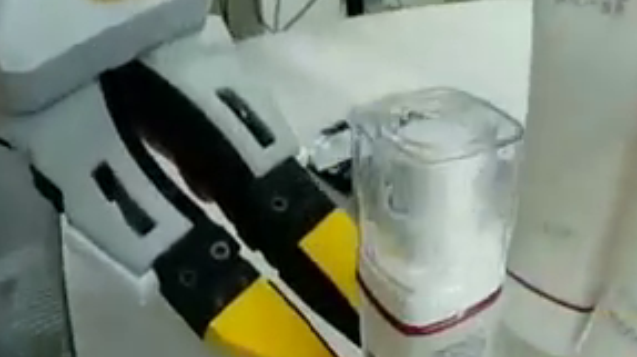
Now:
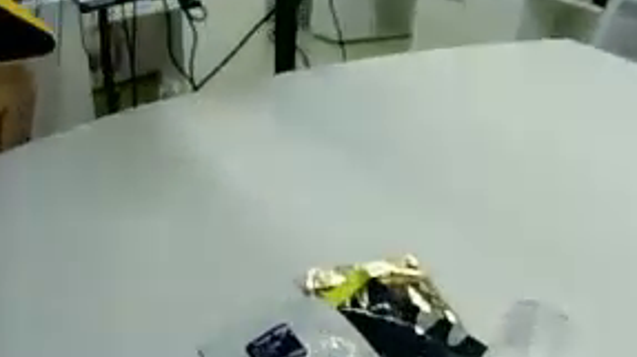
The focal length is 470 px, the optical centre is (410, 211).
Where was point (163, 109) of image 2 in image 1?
[261, 40]
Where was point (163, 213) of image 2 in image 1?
[268, 86]
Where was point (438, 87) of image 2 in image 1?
[471, 23]
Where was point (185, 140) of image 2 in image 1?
[280, 54]
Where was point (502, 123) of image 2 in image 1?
[515, 43]
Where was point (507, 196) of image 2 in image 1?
[502, 77]
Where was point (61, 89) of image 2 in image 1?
hidden
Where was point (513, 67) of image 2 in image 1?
hidden
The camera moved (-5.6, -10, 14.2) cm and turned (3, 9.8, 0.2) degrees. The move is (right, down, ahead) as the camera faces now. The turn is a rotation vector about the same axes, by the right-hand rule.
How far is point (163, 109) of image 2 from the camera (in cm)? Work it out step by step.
Same point in image 1: (261, 40)
Lens distortion: too large to triangulate
Depth by eye ≈ 40.5 cm
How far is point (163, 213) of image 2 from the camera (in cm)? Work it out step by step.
Same point in image 1: (268, 86)
Lens distortion: too large to triangulate
Depth by eye ≈ 26.4 cm
